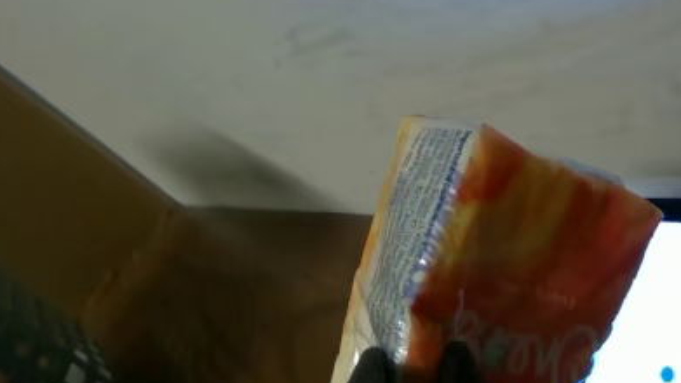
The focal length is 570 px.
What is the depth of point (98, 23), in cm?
42.7
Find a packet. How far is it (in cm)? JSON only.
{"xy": [509, 237], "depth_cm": 9.3}
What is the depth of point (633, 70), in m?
0.193
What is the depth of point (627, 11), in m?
0.175
